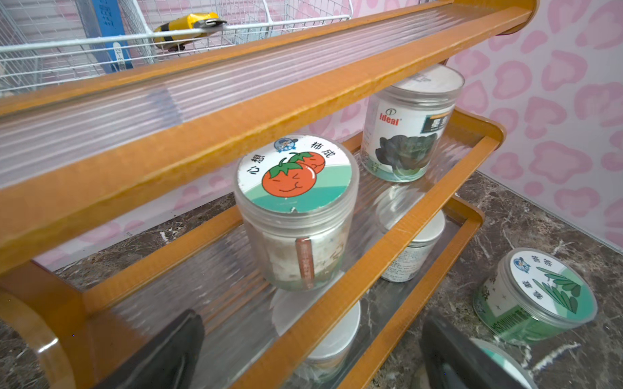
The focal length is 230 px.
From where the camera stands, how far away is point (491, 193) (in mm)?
477

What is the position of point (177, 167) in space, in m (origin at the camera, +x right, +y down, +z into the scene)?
(-0.041, -0.008, 0.070)

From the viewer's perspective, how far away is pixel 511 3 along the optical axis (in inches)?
9.87

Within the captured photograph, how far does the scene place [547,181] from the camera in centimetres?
50.2

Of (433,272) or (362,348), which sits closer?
(362,348)

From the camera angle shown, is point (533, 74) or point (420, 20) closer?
point (420, 20)

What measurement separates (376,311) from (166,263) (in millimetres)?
266

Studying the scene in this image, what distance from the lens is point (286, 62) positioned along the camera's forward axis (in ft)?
0.451

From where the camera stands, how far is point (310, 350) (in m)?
0.154

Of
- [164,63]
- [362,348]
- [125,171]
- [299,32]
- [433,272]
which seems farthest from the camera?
[433,272]

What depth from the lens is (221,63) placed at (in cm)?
13.6

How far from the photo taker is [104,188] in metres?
0.062

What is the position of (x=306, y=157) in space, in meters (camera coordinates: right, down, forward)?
(-0.004, -0.024, 0.156)

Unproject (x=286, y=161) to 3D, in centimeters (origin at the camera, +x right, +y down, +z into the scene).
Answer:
(-1.7, -2.1, 15.3)

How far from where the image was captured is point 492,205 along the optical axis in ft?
1.490

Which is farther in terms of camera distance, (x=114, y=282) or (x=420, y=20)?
(x=420, y=20)

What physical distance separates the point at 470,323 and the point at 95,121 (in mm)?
422

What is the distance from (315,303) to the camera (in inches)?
6.83

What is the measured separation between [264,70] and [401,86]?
0.133 meters

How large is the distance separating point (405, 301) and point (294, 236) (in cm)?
25.3

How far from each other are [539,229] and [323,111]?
52.4 centimetres

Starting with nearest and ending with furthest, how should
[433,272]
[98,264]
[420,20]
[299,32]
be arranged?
[299,32]
[420,20]
[433,272]
[98,264]

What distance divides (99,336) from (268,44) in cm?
22.4
